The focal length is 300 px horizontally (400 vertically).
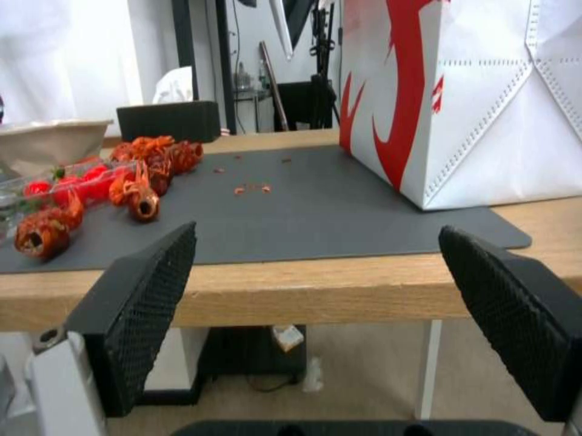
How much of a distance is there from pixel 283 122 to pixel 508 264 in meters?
2.67

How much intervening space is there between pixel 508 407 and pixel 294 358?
29.26 inches

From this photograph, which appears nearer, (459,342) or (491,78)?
(491,78)

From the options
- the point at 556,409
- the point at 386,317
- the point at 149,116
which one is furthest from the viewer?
the point at 149,116

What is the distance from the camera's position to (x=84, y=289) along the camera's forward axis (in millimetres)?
207

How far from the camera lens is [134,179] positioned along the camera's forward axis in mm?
354

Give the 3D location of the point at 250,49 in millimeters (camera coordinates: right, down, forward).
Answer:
(-384, -1163, 2698)

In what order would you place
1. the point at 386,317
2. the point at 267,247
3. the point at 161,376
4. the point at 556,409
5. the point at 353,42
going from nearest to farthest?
1. the point at 556,409
2. the point at 386,317
3. the point at 267,247
4. the point at 353,42
5. the point at 161,376

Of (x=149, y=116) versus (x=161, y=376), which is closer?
(x=149, y=116)

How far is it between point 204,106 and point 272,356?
783 millimetres

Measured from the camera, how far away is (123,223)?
30.3 cm

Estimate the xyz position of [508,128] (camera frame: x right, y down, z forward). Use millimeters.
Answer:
(191, -59, 257)

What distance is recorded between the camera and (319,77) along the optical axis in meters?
2.04

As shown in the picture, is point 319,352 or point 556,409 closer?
point 556,409

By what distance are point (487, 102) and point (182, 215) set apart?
11.84 inches

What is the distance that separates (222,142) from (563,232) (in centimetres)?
66.5

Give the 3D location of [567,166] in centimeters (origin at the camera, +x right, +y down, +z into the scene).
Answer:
(25.4, -3.5, 26.9)

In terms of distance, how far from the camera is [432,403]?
1.01 meters

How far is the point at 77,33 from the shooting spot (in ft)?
2.57

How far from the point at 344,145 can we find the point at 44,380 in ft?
1.56

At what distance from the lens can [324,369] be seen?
1184mm

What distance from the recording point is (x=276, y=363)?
3.761 feet

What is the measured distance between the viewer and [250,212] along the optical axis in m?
0.31
